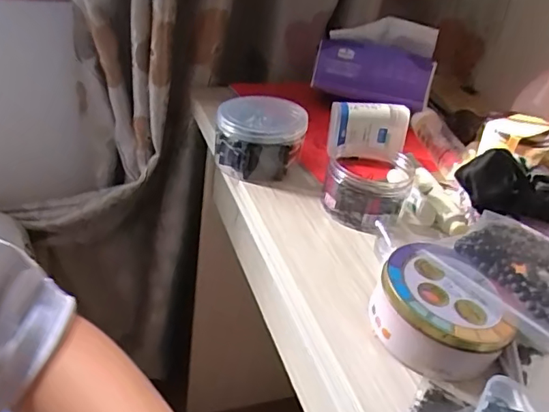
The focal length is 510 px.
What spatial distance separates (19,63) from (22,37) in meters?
0.046

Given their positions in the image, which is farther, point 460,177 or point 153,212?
point 153,212

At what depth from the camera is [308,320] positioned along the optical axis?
0.396m

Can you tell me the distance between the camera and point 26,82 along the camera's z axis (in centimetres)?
85.3

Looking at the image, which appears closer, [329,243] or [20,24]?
[329,243]

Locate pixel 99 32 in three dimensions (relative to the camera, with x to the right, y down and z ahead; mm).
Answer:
(-244, -242, 691)

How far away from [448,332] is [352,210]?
18.7 centimetres

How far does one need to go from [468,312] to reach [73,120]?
722 millimetres

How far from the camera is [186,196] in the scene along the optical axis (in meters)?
0.833

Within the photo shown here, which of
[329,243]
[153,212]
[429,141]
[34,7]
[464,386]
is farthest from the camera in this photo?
[153,212]

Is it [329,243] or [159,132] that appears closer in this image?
[329,243]

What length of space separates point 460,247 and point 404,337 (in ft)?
0.300

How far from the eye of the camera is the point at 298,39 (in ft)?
2.999

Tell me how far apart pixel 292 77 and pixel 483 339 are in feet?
1.847

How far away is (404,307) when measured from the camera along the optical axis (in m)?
0.347

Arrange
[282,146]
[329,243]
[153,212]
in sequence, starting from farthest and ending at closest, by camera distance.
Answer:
[153,212], [282,146], [329,243]

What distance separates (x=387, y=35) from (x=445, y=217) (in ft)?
0.973

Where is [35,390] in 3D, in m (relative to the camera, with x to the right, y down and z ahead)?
(-0.115, 0.089, 0.237)

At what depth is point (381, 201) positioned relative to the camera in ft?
1.631

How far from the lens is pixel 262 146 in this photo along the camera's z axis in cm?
51.2

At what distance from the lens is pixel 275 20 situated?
85.8 cm

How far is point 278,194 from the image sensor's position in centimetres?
52.1

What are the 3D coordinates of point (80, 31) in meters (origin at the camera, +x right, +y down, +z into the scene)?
(-0.294, -0.266, 0.752)
